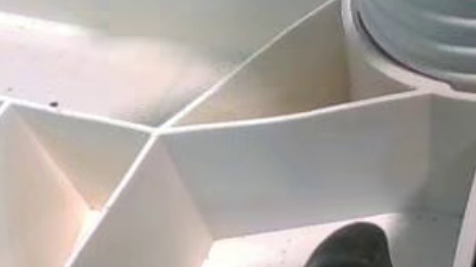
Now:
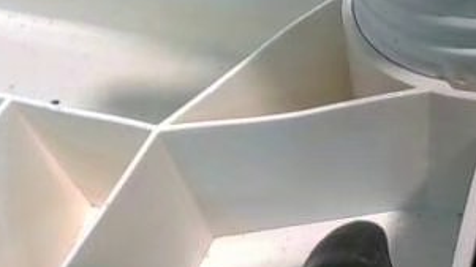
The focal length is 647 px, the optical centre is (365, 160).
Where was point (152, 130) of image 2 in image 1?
[152, 133]
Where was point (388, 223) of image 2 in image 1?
[388, 224]
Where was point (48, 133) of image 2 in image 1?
[47, 136]
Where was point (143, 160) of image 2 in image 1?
[143, 163]
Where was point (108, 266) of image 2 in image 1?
out of view
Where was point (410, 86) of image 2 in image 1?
[411, 87]
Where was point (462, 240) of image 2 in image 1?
[464, 243]
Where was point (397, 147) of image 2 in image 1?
[400, 148]
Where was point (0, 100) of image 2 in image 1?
out of view
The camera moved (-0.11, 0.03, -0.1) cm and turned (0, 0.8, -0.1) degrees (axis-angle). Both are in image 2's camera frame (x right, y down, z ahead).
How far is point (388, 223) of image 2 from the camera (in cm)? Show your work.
Same point in image 1: (388, 224)
Lens distortion: small
Corrected for the turn = (388, 224) rotated by (0, -0.8, 0.1) degrees = (379, 224)
Shift in x = 379 − 388 = -9 px, too small to triangulate
Depth by eye ≈ 12.9 cm
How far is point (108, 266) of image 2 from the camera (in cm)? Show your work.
Same point in image 1: out of view, so can't triangulate
Depth by eye ≈ 10.8 cm
